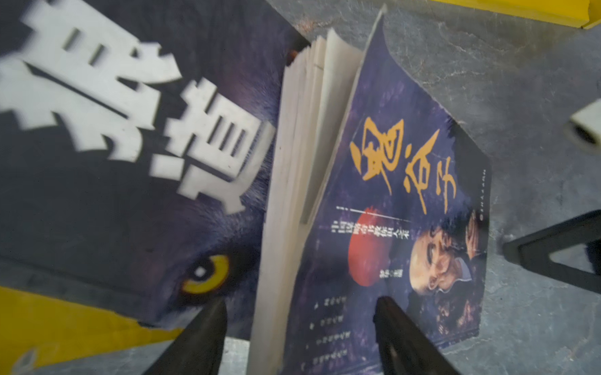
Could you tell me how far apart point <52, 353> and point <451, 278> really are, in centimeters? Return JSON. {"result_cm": 22.5}
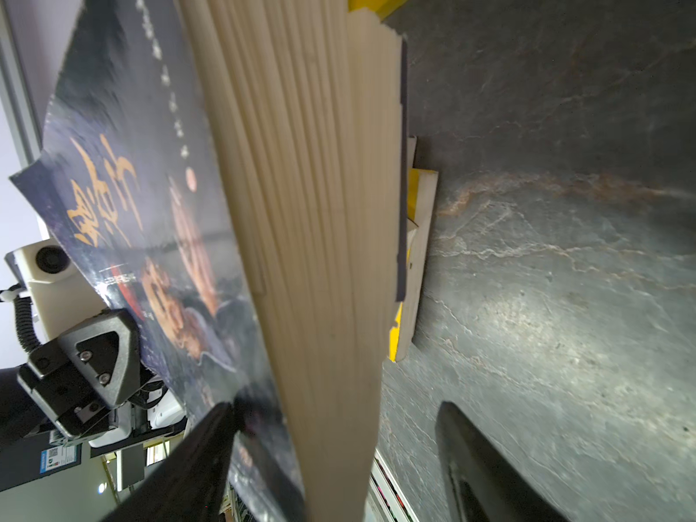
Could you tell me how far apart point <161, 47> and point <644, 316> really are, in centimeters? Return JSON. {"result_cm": 18.0}
